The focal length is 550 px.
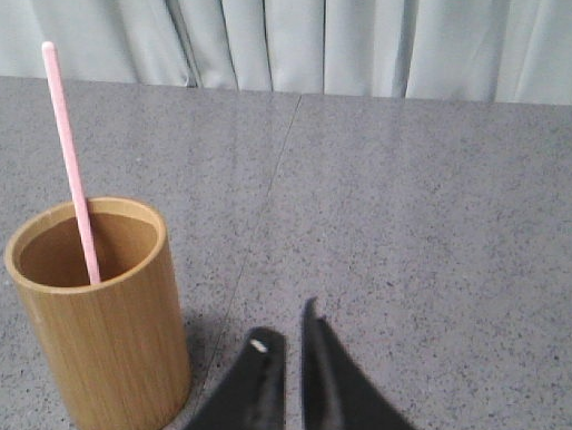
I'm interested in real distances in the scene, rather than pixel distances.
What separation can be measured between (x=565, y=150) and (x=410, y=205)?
0.696 ft

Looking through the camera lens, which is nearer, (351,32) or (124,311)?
(124,311)

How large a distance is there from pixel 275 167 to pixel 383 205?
0.129m

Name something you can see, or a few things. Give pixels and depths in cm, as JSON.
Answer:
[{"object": "bamboo holder", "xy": [100, 318], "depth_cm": 27.3}, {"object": "chopstick", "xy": [70, 162], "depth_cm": 30.8}]

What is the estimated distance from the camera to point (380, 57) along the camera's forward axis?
2.328 feet

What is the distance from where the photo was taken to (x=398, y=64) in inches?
27.93

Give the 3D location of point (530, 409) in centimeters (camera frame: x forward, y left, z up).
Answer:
(35.4, -15.6, -12.4)

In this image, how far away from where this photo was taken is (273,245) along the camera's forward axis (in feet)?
1.601

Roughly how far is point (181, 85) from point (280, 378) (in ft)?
2.324

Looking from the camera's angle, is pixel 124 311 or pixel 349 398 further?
pixel 124 311

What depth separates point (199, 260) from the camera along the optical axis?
1.550 ft

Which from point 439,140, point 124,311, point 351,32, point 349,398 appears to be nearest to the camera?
point 349,398

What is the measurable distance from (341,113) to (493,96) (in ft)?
0.657

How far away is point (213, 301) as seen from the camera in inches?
17.05

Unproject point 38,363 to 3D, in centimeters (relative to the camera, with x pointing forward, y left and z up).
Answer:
(38.6, 17.4, -10.4)

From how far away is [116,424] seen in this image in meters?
0.323

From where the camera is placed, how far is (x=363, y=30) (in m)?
0.692

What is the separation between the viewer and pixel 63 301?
0.263m
